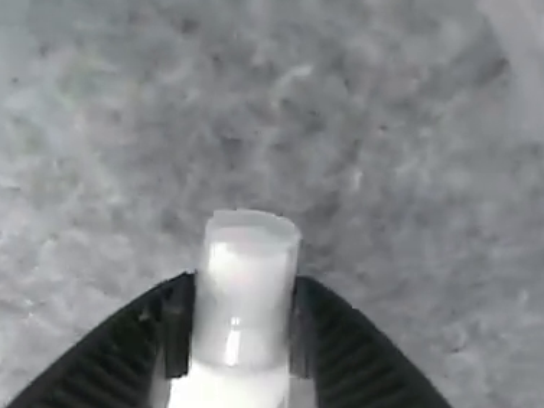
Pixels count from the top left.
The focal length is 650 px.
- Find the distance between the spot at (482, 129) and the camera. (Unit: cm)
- ~12.2 cm
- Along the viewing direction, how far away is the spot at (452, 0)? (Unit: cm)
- ~11.5 cm
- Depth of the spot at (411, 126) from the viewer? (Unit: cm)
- ~12.3 cm
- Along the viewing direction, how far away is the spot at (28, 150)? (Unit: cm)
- ~12.9 cm
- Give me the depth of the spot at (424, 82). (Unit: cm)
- ~12.0 cm
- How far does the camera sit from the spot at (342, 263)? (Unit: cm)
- ~13.3 cm
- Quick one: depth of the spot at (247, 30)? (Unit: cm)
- ~11.8 cm
